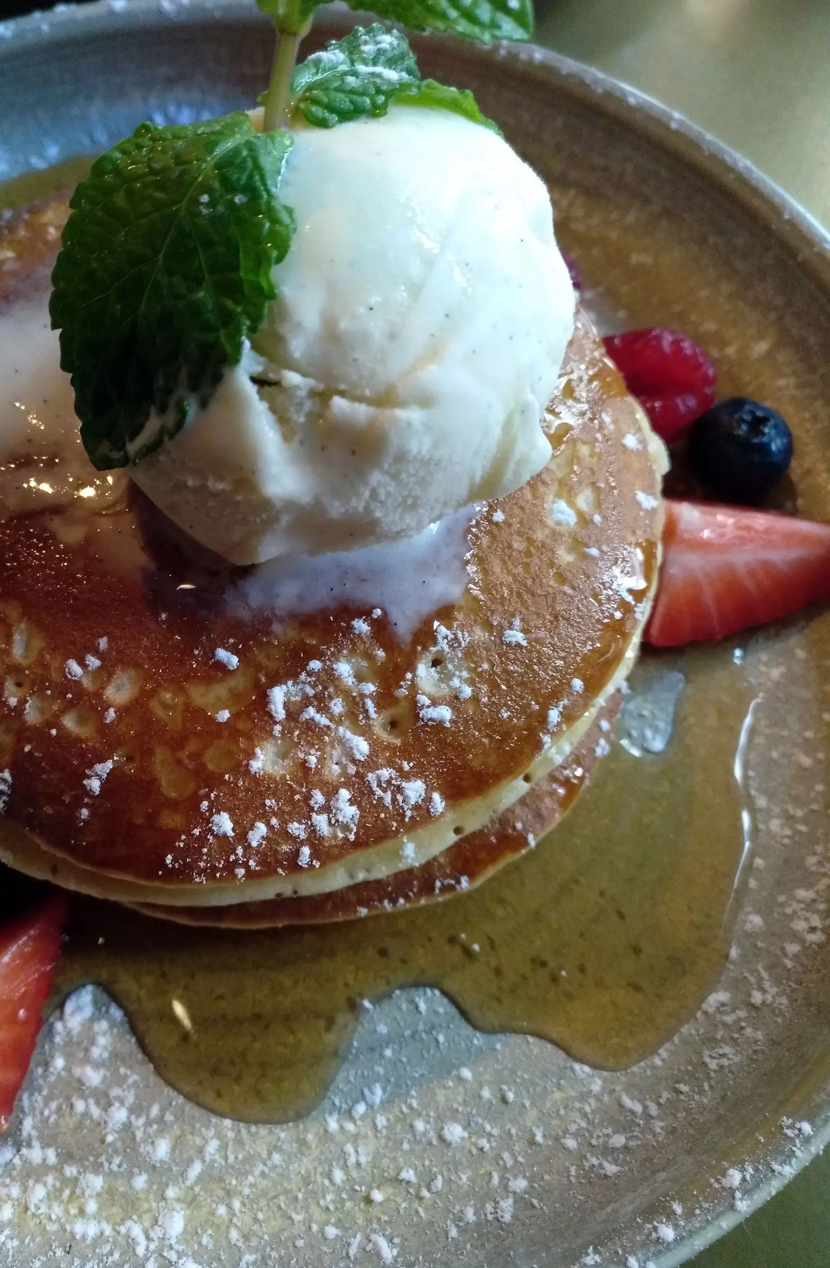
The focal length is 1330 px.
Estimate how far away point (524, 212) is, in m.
0.169
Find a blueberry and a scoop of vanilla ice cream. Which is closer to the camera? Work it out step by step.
Blueberry: at (739, 449), depth ≈ 22.7 cm
Scoop of vanilla ice cream: at (384, 346), depth ≈ 15.8 cm
Compare the depths: 15.8 < 22.7
Closer to the camera: scoop of vanilla ice cream
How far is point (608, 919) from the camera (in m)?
0.199
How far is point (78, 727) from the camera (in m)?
0.174
